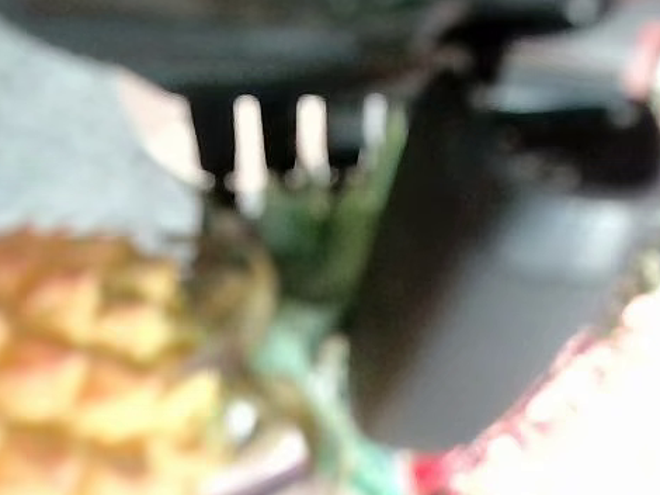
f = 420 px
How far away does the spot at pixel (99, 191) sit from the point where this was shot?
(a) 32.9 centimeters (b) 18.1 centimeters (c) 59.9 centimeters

c

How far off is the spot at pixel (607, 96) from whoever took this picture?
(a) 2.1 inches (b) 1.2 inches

a

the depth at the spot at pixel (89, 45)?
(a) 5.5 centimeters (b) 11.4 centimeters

a

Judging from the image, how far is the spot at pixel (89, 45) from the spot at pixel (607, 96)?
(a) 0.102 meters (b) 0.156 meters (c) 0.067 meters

c

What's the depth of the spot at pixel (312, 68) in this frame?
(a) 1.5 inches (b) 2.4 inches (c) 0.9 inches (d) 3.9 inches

b

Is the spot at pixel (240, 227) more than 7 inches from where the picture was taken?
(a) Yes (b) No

b

